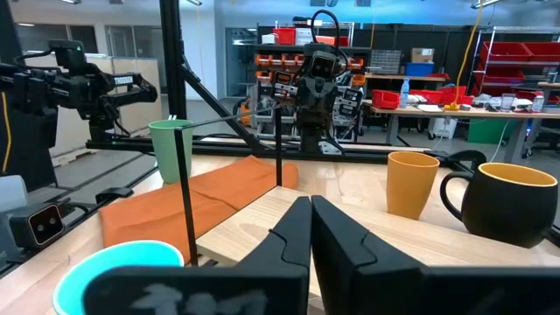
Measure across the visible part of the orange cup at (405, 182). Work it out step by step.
Physical size ≈ 6.7 cm
Opposite edges: (387, 178), (430, 189)
Size in the image = √((430 - 387)² + (189 - 178)²) = 44 px
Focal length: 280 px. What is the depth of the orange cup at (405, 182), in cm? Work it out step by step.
Depth = focal length × physical size / size in the image = 280 × 6.7 / 44 = 42.6 cm
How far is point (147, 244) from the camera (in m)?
0.25
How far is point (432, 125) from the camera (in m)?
4.02
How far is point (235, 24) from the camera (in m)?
5.07
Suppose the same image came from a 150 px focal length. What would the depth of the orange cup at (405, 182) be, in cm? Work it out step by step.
Depth = focal length × physical size / size in the image = 150 × 6.7 / 44 = 22.8 cm
